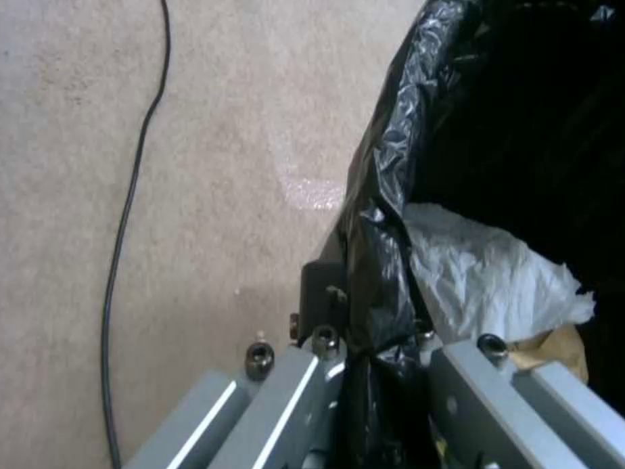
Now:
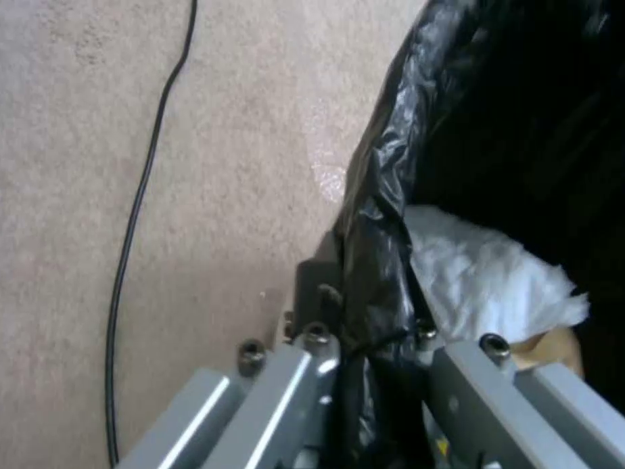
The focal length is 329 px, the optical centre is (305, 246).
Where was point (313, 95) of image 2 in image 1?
[278, 116]
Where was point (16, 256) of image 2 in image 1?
[20, 272]
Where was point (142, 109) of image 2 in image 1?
[125, 141]
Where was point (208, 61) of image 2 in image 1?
[182, 94]
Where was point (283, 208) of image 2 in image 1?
[254, 217]
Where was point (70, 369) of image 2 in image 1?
[70, 364]
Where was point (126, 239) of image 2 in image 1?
[115, 252]
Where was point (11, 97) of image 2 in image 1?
[11, 138]
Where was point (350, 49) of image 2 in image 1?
[311, 72]
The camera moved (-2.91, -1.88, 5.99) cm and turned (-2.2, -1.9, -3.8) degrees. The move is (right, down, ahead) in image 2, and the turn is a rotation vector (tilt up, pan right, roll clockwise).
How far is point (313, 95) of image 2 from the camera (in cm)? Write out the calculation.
Same point in image 1: (278, 116)
Lens distortion: small, but non-square pixels can throw off triangulation
Depth ≈ 51.3 cm
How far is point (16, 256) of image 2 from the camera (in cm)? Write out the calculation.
Same point in image 1: (20, 272)
Lens distortion: small
Corrected for the turn = (20, 272) rotated by (2.2, 1.9, 3.8) degrees = (38, 241)
Disparity in x = 38 - 16 = 22 px
Pixels from centre = 38 - 305 = -267 px
Depth = (focal length * move right - pixels from centre * move ahead) / disparity = (329 * (-2.91) - (-267) * 5.99) / 22 = (-957.39 - (-1599.33)) / 22 = 641.94 / 22 = 29.2 cm
